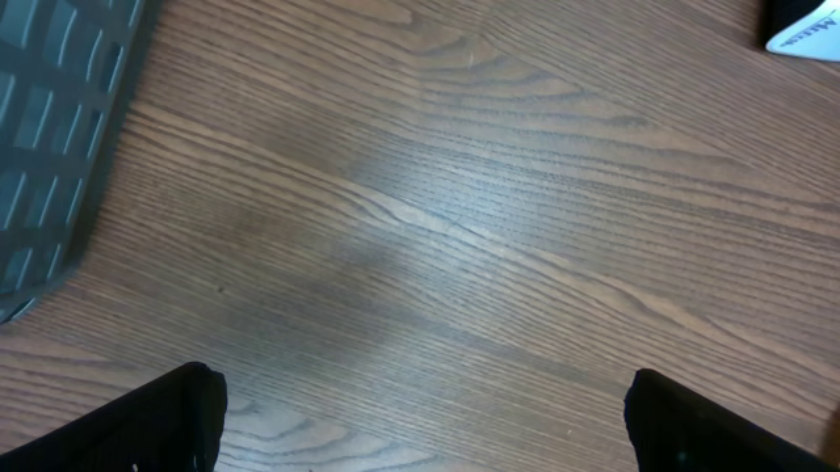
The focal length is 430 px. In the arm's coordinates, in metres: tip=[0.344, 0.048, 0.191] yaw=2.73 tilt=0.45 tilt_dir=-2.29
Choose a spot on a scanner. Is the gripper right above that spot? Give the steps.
Scanner: pixel (807, 26)
Where the gripper would land: (377, 278)
Offset right in the image ≈ 0.290 m
Offset up in the image ≈ 0.175 m
Image right, in the arm's axes = (cos(yaw), sin(yaw)) = (cos(2.73), sin(2.73)) = (-0.916, 0.400)
Image up, in the arm's axes = (-sin(yaw), cos(yaw)) = (-0.400, -0.916)
Move = offset right * image right + offset up * image up = 0.290 * (-0.916, 0.400) + 0.175 * (-0.400, -0.916) = (-0.336, -0.044) m
Goal = tip + move = (0.344, 0.048) + (-0.336, -0.044) = (0.008, 0.004) m
Distance to move = sqrt((-0.336)^2 + (-0.044)^2) = 0.339 m
Lined up (within 0.02 m)? 0.339 >= 0.02, so no
